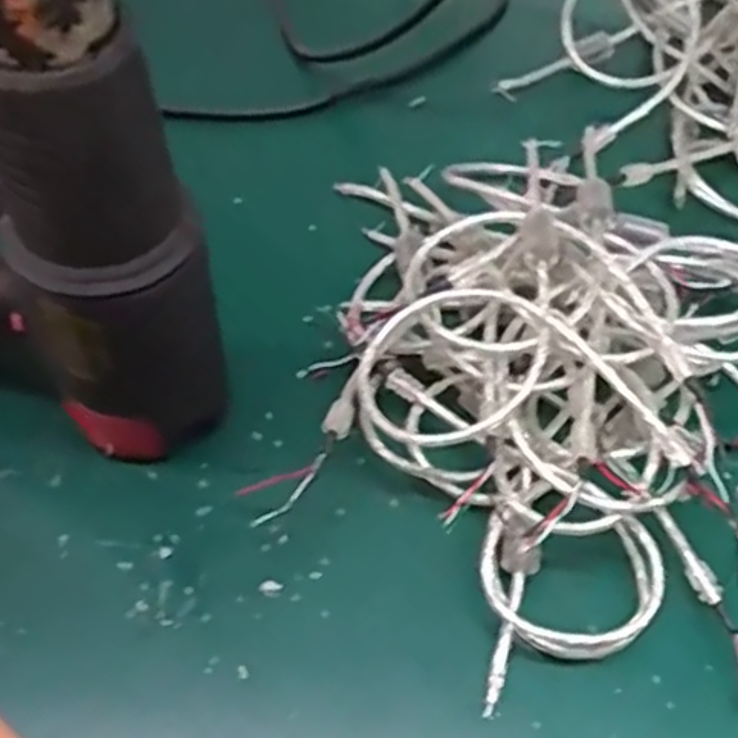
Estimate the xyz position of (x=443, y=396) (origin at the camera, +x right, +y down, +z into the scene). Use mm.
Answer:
(35, 15, 416)

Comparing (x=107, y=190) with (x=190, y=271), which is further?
(x=190, y=271)

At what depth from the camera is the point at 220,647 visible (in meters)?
0.35

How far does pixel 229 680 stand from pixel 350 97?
348 mm

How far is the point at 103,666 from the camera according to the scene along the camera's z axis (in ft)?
1.13

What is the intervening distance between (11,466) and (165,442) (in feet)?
0.22

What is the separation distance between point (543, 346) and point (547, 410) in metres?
0.04

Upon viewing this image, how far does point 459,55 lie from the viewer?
586mm

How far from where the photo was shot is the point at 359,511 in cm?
38.7

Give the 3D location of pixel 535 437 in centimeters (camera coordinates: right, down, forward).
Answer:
(7.5, 3.2, 39.5)

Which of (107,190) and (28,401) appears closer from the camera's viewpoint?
(107,190)

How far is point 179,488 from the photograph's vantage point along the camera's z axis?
388mm

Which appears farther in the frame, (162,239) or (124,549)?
(124,549)

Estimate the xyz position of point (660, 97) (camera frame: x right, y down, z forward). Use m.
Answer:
(0.171, -0.154, 0.537)

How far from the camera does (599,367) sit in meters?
0.38

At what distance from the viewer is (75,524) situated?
37.7cm

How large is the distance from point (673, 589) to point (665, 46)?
0.36 m

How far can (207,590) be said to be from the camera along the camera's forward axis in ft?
1.19

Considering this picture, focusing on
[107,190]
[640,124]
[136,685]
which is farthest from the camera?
[640,124]

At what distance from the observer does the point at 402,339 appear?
0.41 m

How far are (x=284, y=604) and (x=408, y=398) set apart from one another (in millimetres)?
109

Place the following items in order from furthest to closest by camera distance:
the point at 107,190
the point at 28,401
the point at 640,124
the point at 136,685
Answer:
the point at 640,124 → the point at 28,401 → the point at 136,685 → the point at 107,190

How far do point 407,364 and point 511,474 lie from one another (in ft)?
0.24
